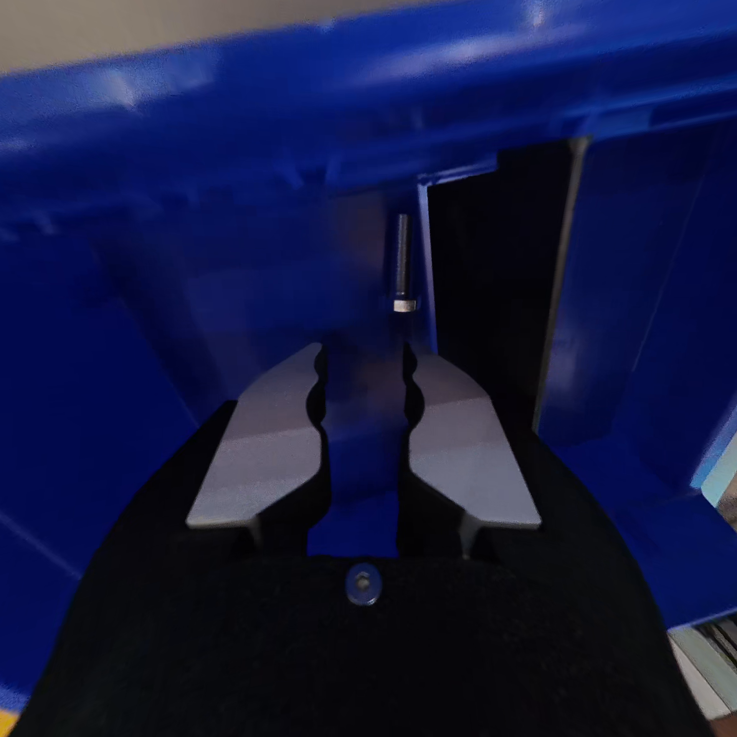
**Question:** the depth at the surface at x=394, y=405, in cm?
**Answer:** Around 17.9 cm.

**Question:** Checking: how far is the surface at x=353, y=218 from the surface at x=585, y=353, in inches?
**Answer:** Straight line: 6.1 in.

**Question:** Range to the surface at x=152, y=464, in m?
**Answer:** Roughly 0.128 m from the viewpoint.

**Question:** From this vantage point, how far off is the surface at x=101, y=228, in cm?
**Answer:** About 11.1 cm from the camera.

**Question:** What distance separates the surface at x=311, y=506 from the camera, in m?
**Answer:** It's roughly 0.071 m from the lens.

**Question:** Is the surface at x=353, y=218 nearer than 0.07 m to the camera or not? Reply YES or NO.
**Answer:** NO

